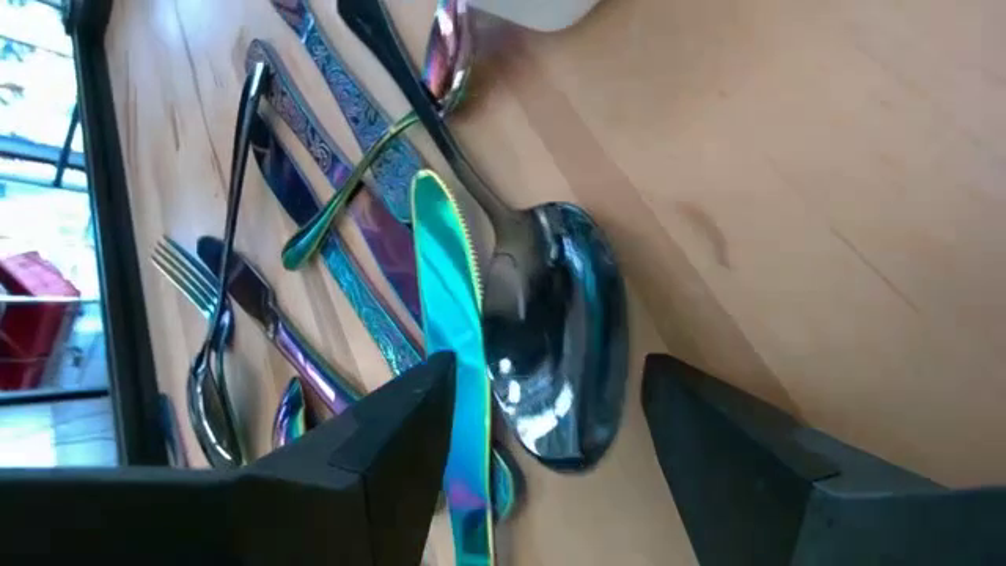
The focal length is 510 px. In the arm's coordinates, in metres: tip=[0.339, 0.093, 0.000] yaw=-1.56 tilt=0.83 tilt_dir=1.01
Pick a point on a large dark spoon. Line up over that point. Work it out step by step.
Large dark spoon: pixel (549, 354)
Going straight down, the gripper lands at: (554, 376)
Offset right in the image ≈ 0.006 m
Offset up in the image ≈ 0.005 m
Image right, in the arm's axes = (cos(yaw), sin(yaw)) = (cos(-1.56), sin(-1.56)) = (0.011, -1.000)
Image up, in the arm's axes = (-sin(yaw), cos(yaw)) = (1.000, 0.011)
Move = offset right × image right + offset up × image up = 0.006 × (0.011, -1.000) + 0.005 × (1.000, 0.011) = (0.005, -0.006) m
Target = tip + move = (0.339, 0.093) + (0.005, -0.006) = (0.344, 0.087) m
Length of the move = √(0.005² + (-0.006)²) = 0.008 m
Lined up to begin with (within 0.02 m)? 0.008 < 0.02, so yes
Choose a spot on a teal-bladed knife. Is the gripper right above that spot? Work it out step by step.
Teal-bladed knife: pixel (448, 315)
Going straight down, the gripper lands at: (554, 376)
Offset right in the image ≈ -0.035 m
Offset up in the image ≈ 0.013 m
Image right, in the arm's axes = (cos(yaw), sin(yaw)) = (cos(-1.56), sin(-1.56)) = (0.011, -1.000)
Image up, in the arm's axes = (-sin(yaw), cos(yaw)) = (1.000, 0.011)
Move = offset right × image right + offset up × image up = -0.035 × (0.011, -1.000) + 0.013 × (1.000, 0.011) = (0.013, 0.035) m
Target = tip + move = (0.339, 0.093) + (0.013, 0.035) = (0.352, 0.128) m
Length of the move = √(0.013² + 0.035²) = 0.037 m
Lined up (within 0.02 m)? 0.037 ≥ 0.02, so no
